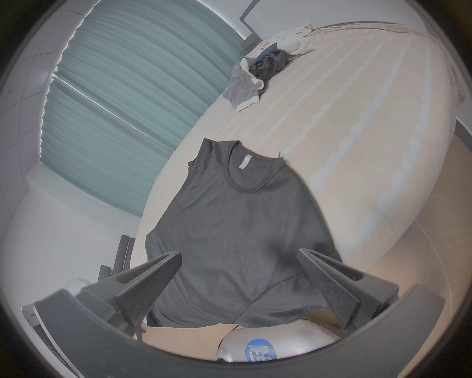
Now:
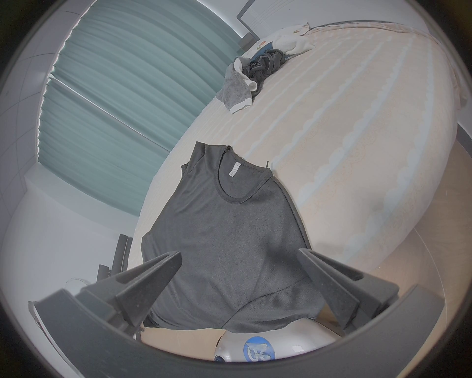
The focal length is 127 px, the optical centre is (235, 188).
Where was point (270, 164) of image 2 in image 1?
[282, 154]
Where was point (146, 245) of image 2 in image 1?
[150, 243]
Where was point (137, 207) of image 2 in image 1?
[140, 207]
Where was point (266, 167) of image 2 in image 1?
[278, 157]
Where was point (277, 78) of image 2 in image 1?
[282, 77]
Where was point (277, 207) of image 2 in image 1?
[292, 193]
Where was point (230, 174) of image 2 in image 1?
[240, 167]
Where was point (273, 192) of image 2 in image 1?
[288, 179]
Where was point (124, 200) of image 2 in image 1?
[126, 200]
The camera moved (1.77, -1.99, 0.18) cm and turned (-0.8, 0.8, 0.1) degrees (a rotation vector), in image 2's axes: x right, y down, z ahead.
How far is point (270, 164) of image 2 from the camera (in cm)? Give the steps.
In image 1: (282, 154)
Lens distortion: small
Without the rotation = (282, 154) rotated by (0.8, -0.8, -0.1) degrees = (280, 152)
Shift in y = 152 - 164 = -12 px
Pixels from centre = 152 - 188 = -36 px
Depth = (focal length * move down - pixels from centre * move ahead) / shift = (127 * (-1.99) - (-36) * 0.18) / (-12) = (-252.73 - (-6.48)) / (-12) = -246.25 / (-12) = 20.5 cm
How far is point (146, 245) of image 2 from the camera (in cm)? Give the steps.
In image 1: (150, 243)
Lens distortion: too large to triangulate
Depth ~ 45.6 cm
